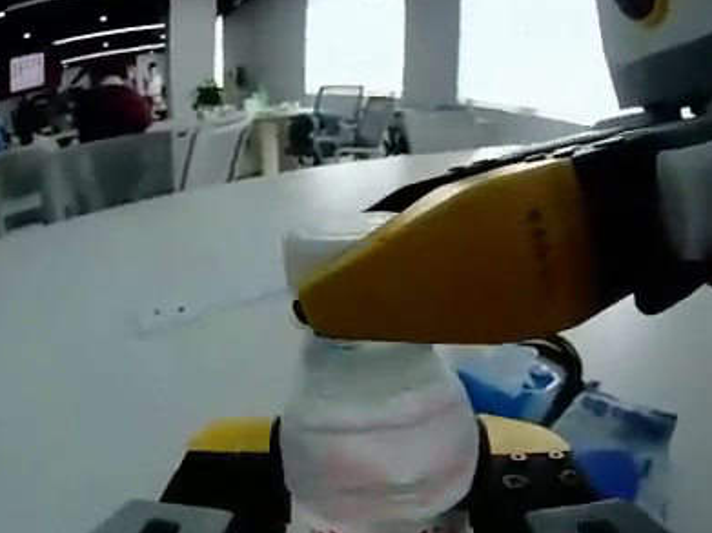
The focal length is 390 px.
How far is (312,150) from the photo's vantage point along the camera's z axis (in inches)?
122.22

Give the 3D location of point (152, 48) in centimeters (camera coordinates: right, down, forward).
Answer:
(-313.8, -310.9, 447.0)

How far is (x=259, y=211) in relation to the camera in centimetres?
78.1

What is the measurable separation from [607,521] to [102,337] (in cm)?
50.6

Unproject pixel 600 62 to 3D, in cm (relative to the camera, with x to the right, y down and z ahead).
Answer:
(155.3, -130.5, 186.3)

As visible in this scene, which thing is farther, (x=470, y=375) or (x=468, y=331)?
(x=470, y=375)

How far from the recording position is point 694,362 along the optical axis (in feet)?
1.020

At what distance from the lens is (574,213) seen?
0.216 ft

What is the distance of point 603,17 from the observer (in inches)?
3.51

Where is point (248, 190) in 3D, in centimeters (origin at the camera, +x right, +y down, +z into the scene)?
(-27.1, -18.6, 92.6)

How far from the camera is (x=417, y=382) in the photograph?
0.083 metres

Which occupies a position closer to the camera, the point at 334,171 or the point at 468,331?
the point at 468,331

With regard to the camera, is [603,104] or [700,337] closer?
[700,337]

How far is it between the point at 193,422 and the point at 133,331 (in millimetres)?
178

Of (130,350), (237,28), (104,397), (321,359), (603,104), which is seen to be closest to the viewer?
(321,359)

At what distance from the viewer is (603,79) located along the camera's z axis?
6.199 ft

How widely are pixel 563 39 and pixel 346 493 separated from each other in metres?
2.859

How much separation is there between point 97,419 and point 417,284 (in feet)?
1.227

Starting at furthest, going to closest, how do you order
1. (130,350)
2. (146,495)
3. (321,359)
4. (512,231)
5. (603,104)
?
(603,104) > (130,350) > (146,495) > (321,359) > (512,231)

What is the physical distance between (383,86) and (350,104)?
59.4cm

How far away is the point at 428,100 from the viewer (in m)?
3.066

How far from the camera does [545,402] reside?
25.7cm

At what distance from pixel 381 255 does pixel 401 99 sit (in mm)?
3600
